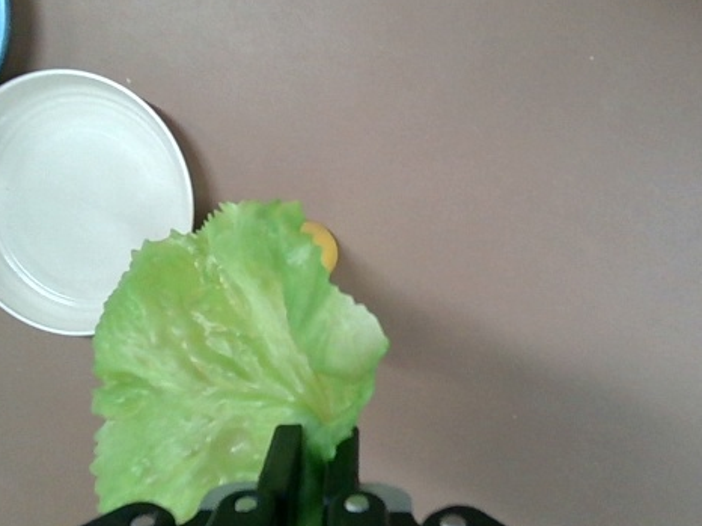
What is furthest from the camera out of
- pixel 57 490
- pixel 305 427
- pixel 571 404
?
pixel 57 490

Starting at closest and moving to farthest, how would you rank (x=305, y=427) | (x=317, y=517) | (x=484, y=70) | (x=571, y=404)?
(x=317, y=517), (x=305, y=427), (x=484, y=70), (x=571, y=404)

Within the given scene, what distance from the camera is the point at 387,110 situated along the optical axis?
16.48 inches

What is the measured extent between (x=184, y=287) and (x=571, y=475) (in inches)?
14.46

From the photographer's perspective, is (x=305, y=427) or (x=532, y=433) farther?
(x=532, y=433)

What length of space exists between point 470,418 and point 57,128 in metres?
0.385

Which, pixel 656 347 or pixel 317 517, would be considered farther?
pixel 656 347

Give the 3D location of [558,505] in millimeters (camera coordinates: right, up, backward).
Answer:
(160, -187, -449)

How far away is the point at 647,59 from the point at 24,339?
1.721ft

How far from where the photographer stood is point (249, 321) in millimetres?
184

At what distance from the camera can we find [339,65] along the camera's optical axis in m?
0.419

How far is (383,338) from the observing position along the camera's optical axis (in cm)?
17.6

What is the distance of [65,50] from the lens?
17.47 inches

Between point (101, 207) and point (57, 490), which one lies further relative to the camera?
point (57, 490)

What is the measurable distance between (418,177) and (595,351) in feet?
0.601

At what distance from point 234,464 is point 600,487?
365mm

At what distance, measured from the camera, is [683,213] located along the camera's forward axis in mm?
404

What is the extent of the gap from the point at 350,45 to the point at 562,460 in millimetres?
347

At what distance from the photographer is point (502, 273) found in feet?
1.395

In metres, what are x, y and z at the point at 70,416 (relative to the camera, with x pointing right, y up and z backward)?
(-0.235, -0.129, -0.492)

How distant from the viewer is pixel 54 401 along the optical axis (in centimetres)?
49.1

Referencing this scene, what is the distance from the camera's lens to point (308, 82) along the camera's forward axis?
1.389 feet

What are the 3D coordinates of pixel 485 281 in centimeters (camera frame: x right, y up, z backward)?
(9.9, -1.3, -42.7)
